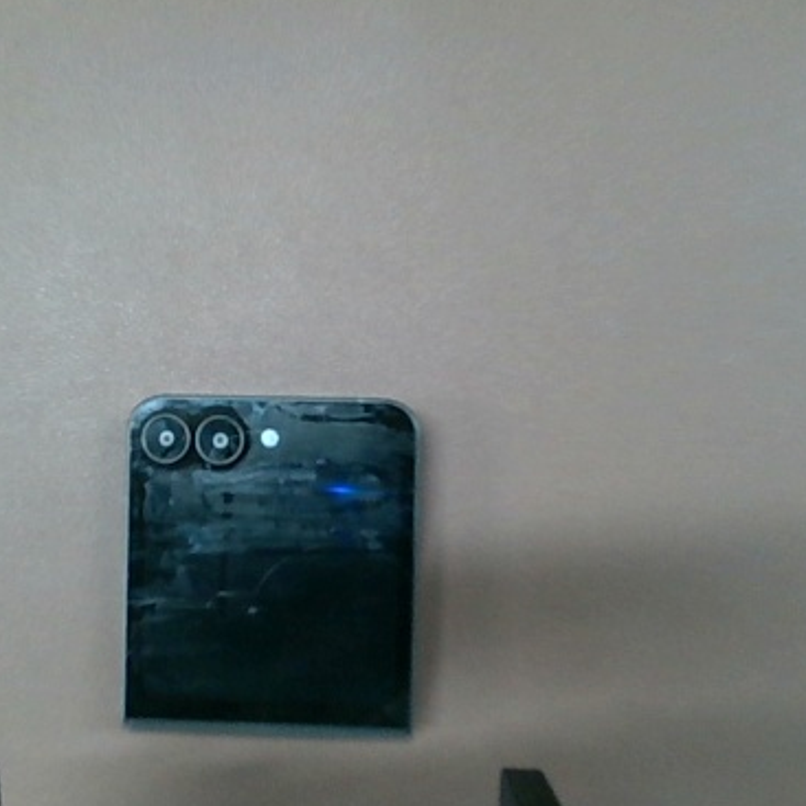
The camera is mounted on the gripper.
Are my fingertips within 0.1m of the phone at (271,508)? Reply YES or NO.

YES.

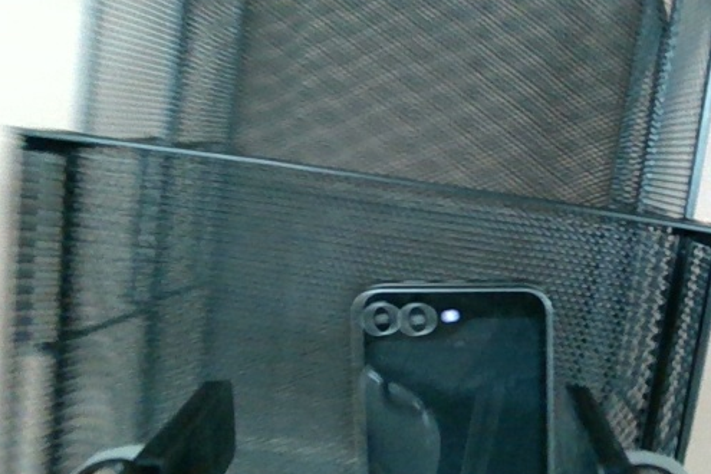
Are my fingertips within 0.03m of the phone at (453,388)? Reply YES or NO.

NO.

